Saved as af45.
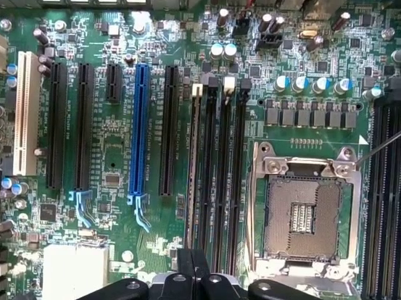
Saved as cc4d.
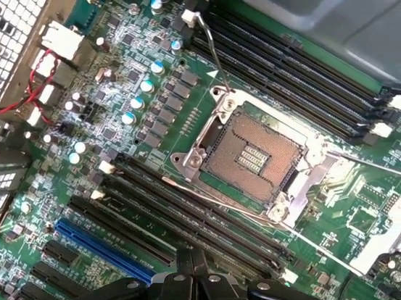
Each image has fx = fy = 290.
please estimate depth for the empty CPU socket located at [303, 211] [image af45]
It's about 8in away.
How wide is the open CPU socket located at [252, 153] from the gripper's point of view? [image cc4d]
2in or so.
